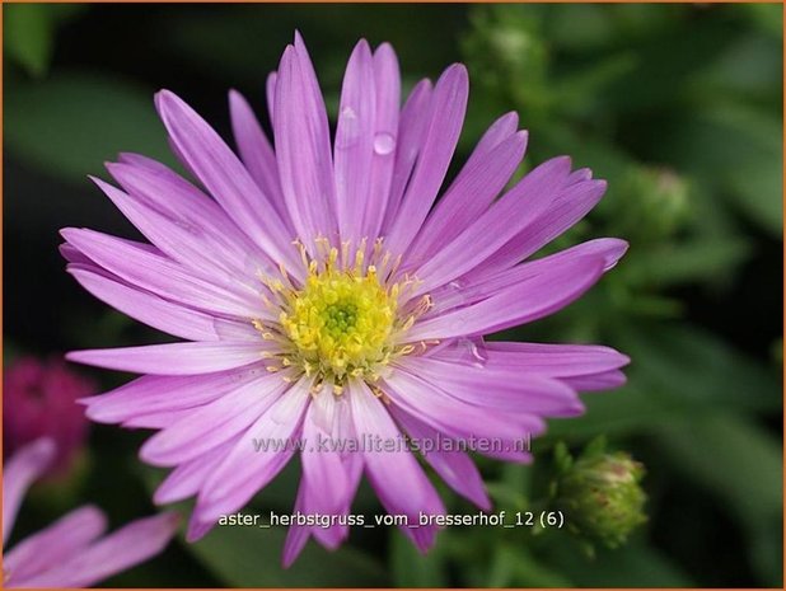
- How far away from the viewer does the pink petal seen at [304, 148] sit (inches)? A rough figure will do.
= 4
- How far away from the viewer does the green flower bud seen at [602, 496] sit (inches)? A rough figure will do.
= 4
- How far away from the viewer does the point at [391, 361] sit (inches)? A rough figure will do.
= 4
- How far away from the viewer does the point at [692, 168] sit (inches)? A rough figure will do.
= 6
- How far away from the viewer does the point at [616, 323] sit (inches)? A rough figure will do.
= 6
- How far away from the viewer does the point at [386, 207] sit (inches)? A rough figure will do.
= 4
